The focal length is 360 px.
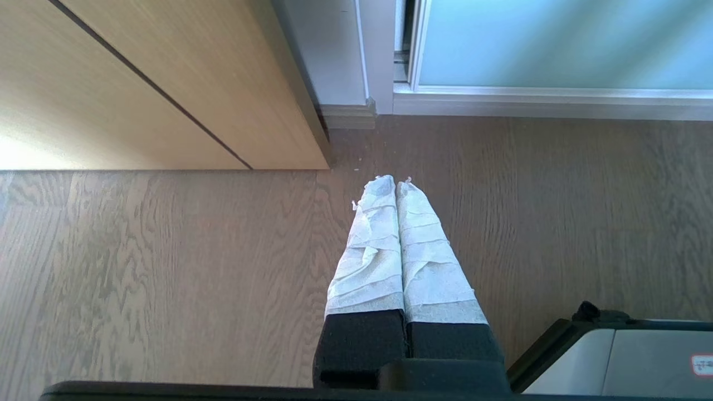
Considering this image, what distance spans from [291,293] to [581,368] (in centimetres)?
45.7

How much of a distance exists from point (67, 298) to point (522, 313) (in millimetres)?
855

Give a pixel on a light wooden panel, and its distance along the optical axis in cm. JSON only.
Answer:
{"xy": [140, 83], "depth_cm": 40.0}

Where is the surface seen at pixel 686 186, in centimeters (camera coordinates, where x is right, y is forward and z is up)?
(60.9, 67.0, 3.6)

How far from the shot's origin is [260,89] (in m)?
0.406

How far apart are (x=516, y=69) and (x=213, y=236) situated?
0.618 meters

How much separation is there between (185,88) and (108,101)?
119 mm

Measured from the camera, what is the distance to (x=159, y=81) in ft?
1.292

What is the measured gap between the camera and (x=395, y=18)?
0.477 metres

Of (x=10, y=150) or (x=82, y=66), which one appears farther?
(x=10, y=150)

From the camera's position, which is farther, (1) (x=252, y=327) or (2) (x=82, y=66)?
(1) (x=252, y=327)

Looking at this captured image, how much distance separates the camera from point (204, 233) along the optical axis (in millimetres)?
692

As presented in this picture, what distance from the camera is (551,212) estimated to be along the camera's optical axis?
0.678m

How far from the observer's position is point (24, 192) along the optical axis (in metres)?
0.738

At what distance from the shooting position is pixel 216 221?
2.282 feet

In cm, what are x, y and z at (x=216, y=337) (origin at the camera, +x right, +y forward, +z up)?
(-26.1, 66.3, -24.2)

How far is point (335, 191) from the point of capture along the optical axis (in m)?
0.706
